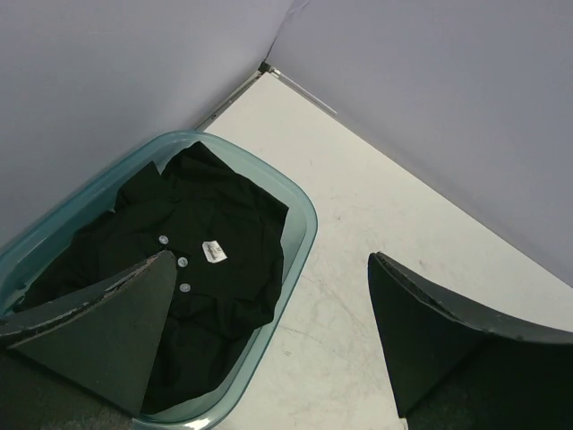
The white label is how far from the camera (centimetres)? Answer in JSON.
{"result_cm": 44.1}

What's the spatial distance between the spot at (115, 356) and the spot at (99, 316) (centimetres)? Answer in JSON.
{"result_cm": 1.6}

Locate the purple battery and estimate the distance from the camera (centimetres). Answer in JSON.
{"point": null, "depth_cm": null}

The spot at (253, 335) — depth (centimetres)? Answer in JSON.
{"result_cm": 37.1}

